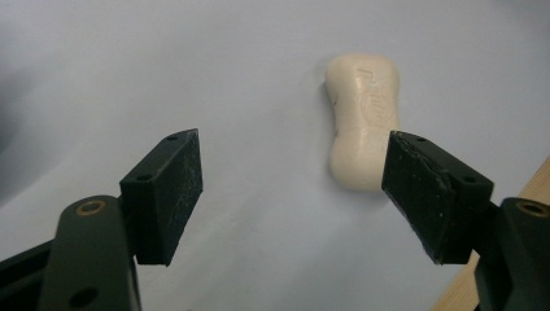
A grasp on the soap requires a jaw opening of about 3.8 cm.
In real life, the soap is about 8.8 cm long.
